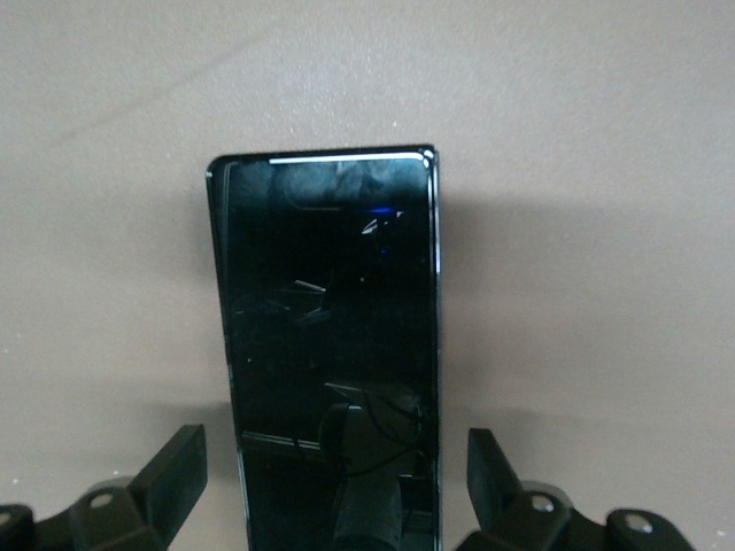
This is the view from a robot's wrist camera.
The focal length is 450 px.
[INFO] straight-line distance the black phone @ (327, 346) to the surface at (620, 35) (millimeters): 132
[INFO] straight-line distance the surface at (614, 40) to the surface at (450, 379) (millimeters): 120
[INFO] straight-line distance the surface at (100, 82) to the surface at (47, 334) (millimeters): 92
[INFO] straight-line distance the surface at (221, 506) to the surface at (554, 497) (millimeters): 130
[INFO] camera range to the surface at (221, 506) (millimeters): 175
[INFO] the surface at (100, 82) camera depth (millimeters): 141
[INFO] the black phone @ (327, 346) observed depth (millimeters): 148
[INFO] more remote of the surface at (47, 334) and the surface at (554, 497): surface at (47, 334)
